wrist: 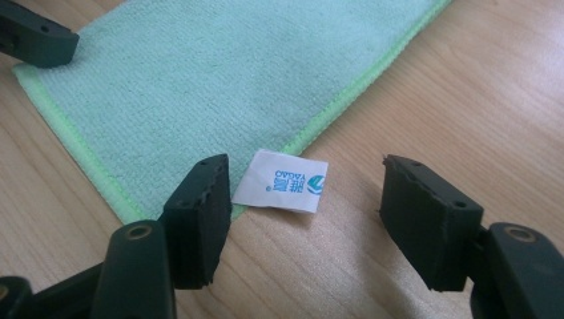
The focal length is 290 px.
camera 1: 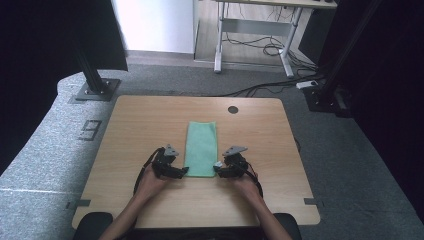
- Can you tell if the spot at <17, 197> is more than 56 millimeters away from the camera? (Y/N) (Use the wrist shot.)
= Y.
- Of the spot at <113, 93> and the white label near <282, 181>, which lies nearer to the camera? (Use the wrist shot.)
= white label near <282, 181>
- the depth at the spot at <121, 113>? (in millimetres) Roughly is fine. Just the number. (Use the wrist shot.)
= 109
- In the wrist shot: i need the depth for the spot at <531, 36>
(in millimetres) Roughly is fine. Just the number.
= 152
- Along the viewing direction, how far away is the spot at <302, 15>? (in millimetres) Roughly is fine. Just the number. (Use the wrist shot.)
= 137
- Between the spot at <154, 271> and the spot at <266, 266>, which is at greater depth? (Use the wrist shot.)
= spot at <266, 266>
